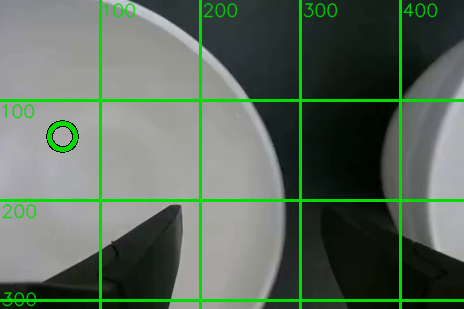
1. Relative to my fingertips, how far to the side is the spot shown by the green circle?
10.9 cm to the left
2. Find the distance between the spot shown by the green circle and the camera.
18.5 cm
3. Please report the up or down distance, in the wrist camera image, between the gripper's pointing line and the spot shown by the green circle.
1.0 cm up
